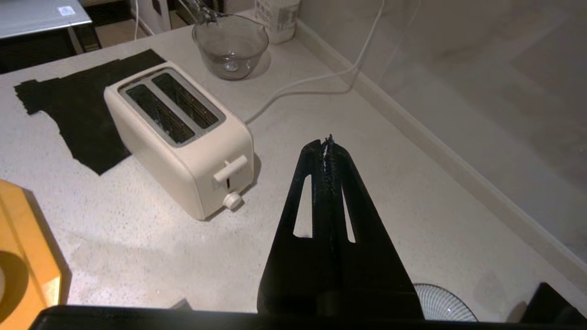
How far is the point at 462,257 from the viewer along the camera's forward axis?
0.569 metres

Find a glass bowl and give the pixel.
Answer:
[230,46]

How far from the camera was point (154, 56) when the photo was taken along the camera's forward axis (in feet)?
2.333

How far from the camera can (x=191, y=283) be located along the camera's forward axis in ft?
1.498

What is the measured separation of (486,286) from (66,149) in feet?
2.684

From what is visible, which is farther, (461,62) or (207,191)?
(461,62)

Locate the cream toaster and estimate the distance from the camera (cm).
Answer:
[183, 138], 40.8 cm

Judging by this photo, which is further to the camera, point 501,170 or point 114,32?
point 114,32

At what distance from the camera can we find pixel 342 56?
77.3cm

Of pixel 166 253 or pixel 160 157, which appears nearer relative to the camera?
pixel 160 157

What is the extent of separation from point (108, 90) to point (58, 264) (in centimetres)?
26.9

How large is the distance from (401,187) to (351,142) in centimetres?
14.7

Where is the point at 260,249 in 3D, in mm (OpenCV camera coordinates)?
(-61, 141, 505)

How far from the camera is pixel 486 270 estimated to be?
0.564m

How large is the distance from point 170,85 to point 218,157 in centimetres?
15.2

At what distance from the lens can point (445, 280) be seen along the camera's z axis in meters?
0.537

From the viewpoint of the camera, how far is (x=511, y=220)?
621mm

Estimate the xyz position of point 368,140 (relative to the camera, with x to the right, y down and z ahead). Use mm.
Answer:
(169, -60, 688)

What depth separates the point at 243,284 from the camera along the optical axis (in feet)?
1.541
